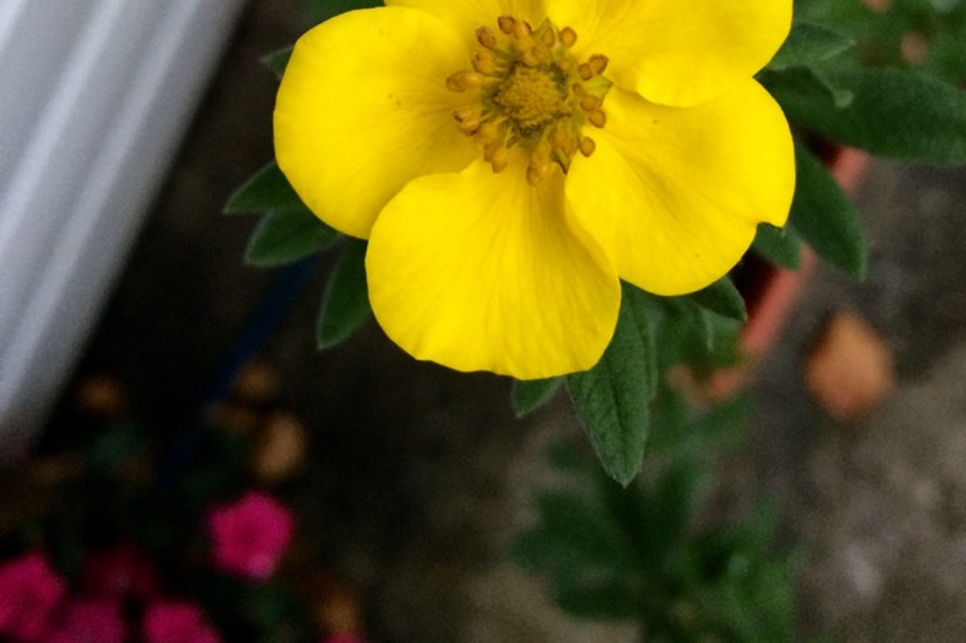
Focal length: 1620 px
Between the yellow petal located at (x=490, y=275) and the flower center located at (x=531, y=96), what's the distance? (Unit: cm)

1.1

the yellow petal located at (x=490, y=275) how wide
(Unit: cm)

1.5

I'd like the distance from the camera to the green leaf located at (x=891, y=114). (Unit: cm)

11.6

